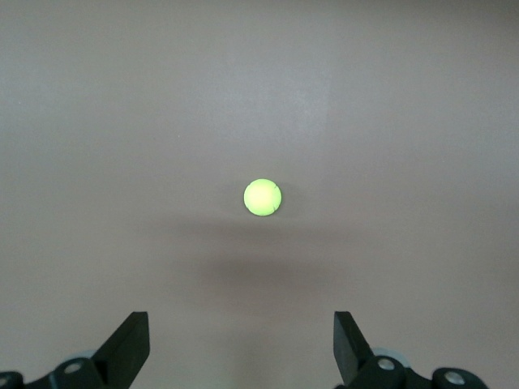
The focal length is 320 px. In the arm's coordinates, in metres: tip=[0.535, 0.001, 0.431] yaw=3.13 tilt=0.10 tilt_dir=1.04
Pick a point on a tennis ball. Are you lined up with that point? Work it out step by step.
Tennis ball: at (263, 197)
Going straight down, the gripper lands at: (266, 196)
Gap right in the picture ~ -0.007 m
Gap up in the picture ~ -0.002 m
Picture right, in the arm's axes = (cos(yaw), sin(yaw)) = (cos(3.13), sin(3.13)) = (-1.000, 0.012)
Picture up, in the arm's axes = (-sin(yaw), cos(yaw)) = (-0.012, -1.000)
Move = gap right * picture right + gap up * picture up = -0.007 * (-1.000, 0.012) + (-0.002) * (-0.012, -1.000) = (0.007, 0.002) m
New position = tip + move = (0.535, 0.001) + (0.007, 0.002) = (0.542, 0.003) m
Distance to move = sqrt(0.007**2 + 0.002**2) = 0.007 m
Lined up (within 0.02 m)? 0.007 < 0.02, so yes
